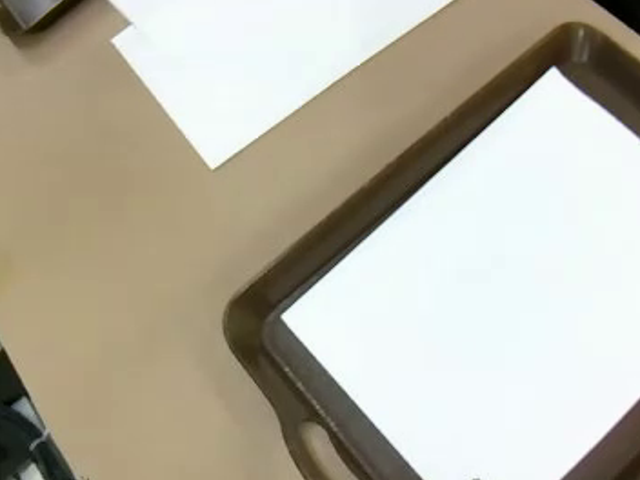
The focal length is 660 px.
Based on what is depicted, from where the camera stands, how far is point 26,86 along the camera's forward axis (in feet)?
2.095

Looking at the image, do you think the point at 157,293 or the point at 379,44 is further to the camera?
the point at 379,44

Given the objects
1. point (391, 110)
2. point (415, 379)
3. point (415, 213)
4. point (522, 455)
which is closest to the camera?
point (522, 455)

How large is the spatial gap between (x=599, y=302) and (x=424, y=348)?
132 millimetres

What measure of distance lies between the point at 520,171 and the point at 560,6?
0.183 meters

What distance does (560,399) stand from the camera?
42.2 centimetres

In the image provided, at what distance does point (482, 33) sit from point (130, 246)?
35.6cm

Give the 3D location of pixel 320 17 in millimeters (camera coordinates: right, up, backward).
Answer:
(3, 208, -589)

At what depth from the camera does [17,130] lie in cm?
61.6

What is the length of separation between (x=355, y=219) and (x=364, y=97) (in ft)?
0.398

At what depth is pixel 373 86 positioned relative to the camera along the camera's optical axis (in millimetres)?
548

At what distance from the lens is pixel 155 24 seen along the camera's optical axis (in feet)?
2.062

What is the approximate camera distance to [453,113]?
1.624 ft

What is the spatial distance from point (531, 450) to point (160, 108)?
16.78 inches

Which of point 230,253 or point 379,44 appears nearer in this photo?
point 230,253

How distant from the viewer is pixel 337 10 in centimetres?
58.8

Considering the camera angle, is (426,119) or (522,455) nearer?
(522,455)

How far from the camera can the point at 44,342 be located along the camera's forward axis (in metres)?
0.516

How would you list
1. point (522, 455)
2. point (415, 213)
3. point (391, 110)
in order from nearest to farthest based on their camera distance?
point (522, 455), point (415, 213), point (391, 110)

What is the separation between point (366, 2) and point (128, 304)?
1.134 ft

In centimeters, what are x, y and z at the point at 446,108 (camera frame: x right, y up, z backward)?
(10.4, 10.9, -52.8)

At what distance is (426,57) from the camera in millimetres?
550

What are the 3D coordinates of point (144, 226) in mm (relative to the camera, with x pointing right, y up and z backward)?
(-147, 13, -540)
